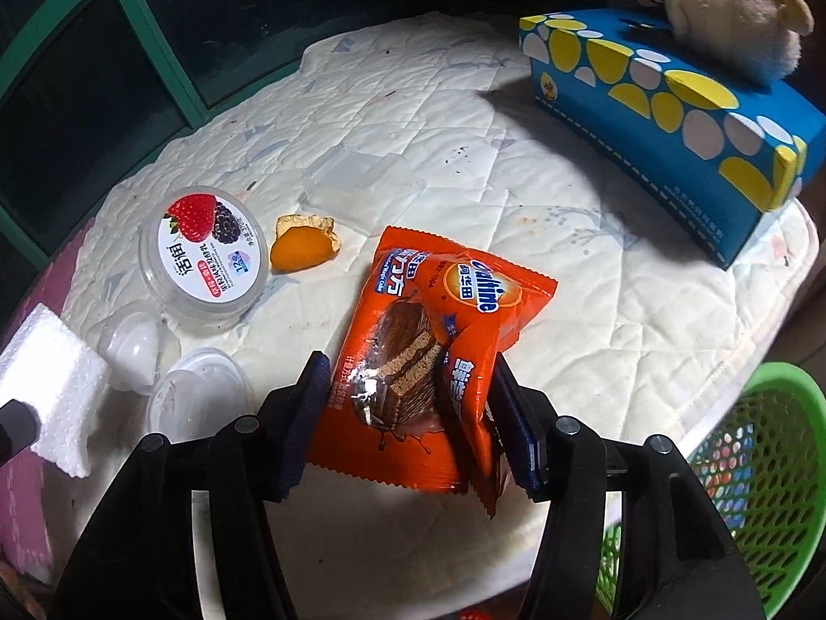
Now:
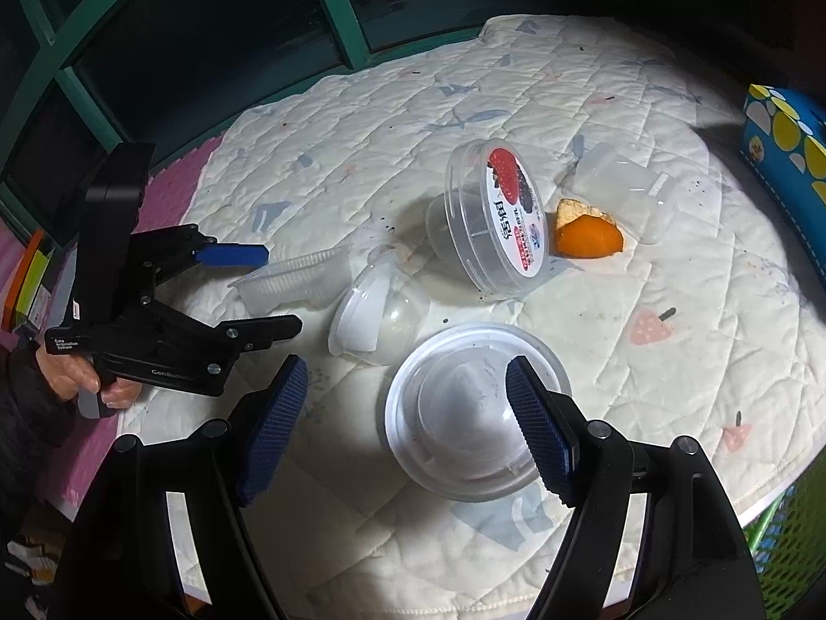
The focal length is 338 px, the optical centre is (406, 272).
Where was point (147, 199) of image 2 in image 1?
[47, 284]
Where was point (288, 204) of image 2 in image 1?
[124, 273]
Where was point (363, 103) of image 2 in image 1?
[188, 164]
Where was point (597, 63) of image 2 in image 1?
[398, 62]
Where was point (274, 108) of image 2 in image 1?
[133, 181]
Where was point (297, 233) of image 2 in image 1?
[126, 297]
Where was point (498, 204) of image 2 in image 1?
[174, 247]
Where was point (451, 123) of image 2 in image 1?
[240, 167]
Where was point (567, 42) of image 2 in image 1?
[376, 50]
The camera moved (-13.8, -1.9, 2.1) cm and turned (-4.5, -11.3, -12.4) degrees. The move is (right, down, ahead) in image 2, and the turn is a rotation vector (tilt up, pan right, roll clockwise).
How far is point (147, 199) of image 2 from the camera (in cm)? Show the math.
Match in image 1: (47, 284)
Lens distortion: too large to triangulate
Depth by eye ≈ 53.6 cm
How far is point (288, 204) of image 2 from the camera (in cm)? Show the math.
Match in image 1: (124, 273)
Lens distortion: too large to triangulate
Depth by eye ≈ 33.3 cm
